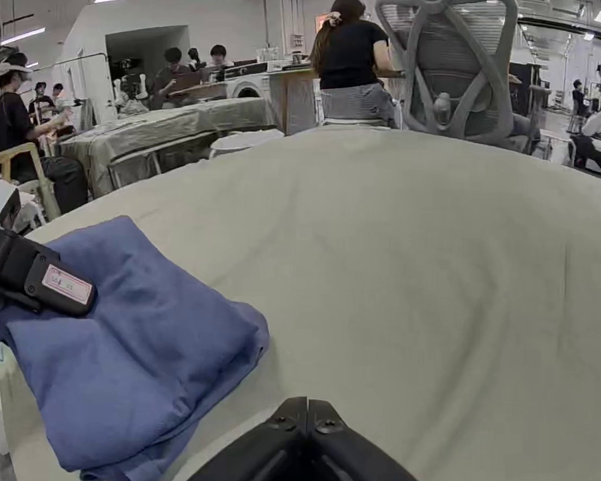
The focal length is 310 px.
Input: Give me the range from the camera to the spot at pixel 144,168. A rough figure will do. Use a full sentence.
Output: Along the camera's viewing axis, the spot at pixel 144,168 is 145 centimeters out.
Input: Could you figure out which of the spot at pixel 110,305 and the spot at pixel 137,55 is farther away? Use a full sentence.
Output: Comparing the spot at pixel 137,55 and the spot at pixel 110,305, the more distant object is the spot at pixel 137,55.
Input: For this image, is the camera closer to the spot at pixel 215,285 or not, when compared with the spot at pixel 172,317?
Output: no
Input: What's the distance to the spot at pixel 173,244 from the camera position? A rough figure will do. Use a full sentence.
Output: The depth at the spot at pixel 173,244 is 40 centimeters.
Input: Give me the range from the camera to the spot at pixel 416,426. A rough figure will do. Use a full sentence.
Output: The spot at pixel 416,426 has a depth from the camera of 16 centimeters.
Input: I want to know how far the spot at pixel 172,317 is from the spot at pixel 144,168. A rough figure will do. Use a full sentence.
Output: The real-world distance between the spot at pixel 172,317 and the spot at pixel 144,168 is approximately 150 centimeters.
